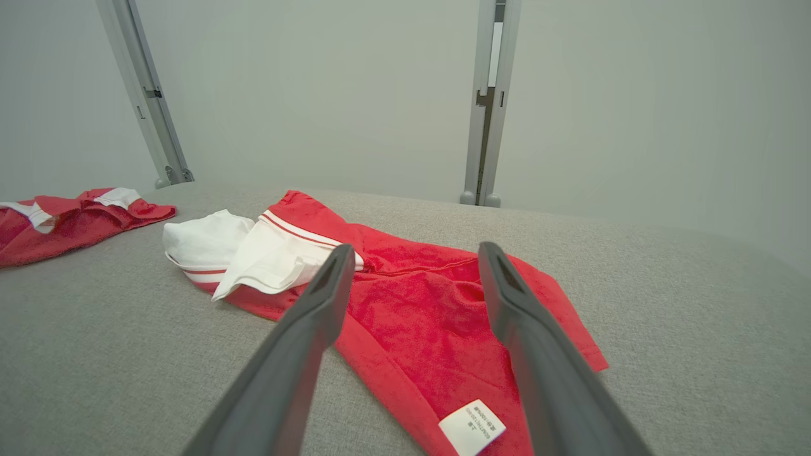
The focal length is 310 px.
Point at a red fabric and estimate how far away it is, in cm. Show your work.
Location: (91, 220)
Endpoints: (77, 197), (90, 245)
Apparent size = √((90 - 77)² + (245 - 197)²) = 50 px
Real size ≈ 6.4 cm
Depth = focal length · real size / apparent size = 310 · 6.4 / 50 = 39.7 cm
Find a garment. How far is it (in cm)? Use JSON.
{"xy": [421, 349], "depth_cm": 24.8}
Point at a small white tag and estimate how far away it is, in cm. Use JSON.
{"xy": [471, 426], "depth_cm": 18.6}
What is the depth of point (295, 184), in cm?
100.1
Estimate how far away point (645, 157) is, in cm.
71.9
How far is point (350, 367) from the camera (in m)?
0.25
